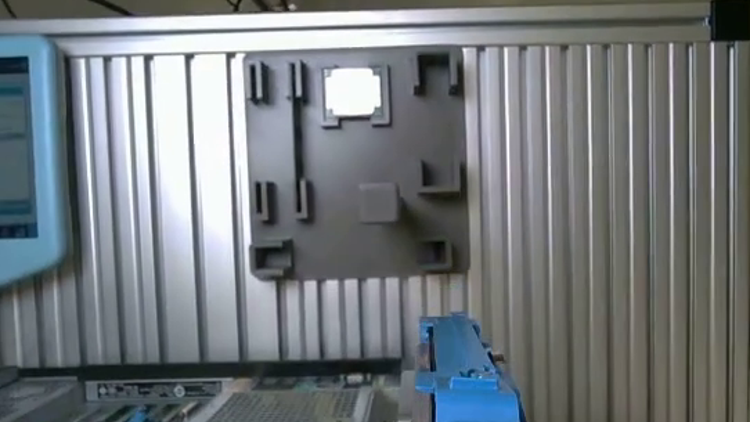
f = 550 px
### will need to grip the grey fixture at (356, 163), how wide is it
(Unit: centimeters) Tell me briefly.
Roughly 20.4 centimeters.

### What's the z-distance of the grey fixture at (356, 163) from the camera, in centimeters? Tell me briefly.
Looks like 51.6 centimeters.

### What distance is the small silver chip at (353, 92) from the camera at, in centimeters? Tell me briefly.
Maybe 49.8 centimeters.

